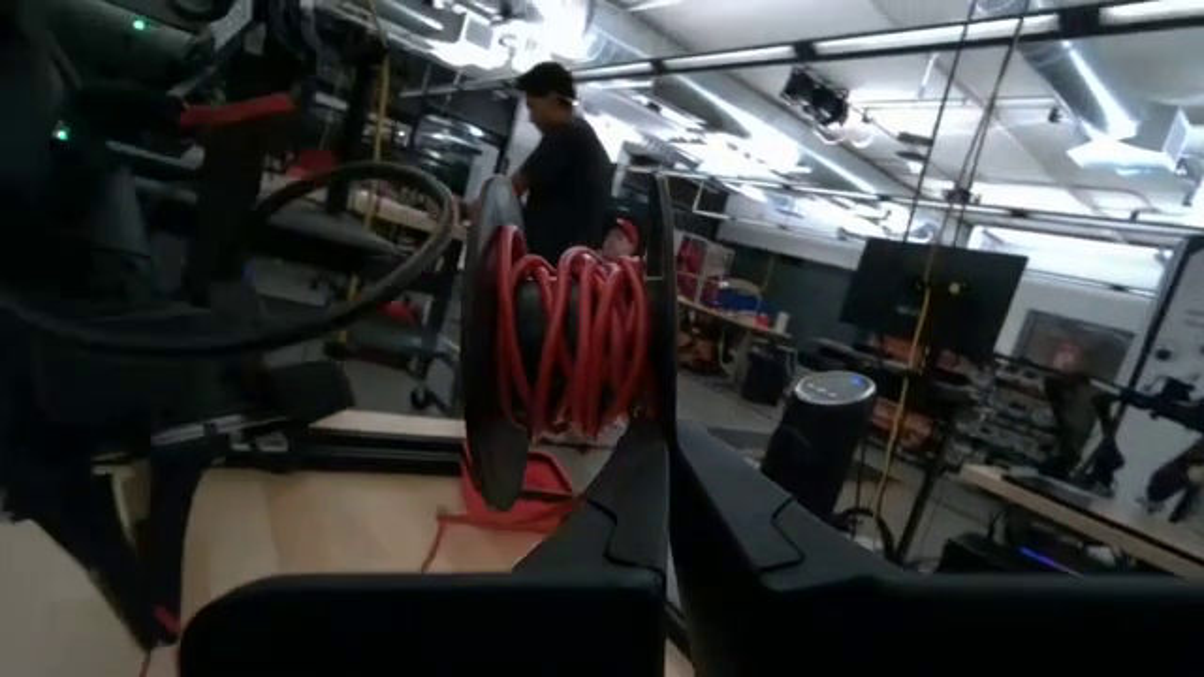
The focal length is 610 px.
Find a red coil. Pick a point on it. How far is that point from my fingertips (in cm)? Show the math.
Where the fingertips would meet: pixel (666, 445), depth ≈ 10.9 cm
Red coil: pixel (599, 367), depth ≈ 11.2 cm
Forward = object depth - fingertip depth = 11.2 - 10.9 = 0.3 cm
Right of the fingertips ≈ -1.2 cm
Down from the fingertips ≈ -1.4 cm
Distance = √(forward² + right² + down²) = √(0.3² + (-1.2)² + (-1.4)²) = 1.9 cm
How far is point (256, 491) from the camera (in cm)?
56.0
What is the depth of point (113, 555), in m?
0.231
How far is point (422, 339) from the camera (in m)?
3.123
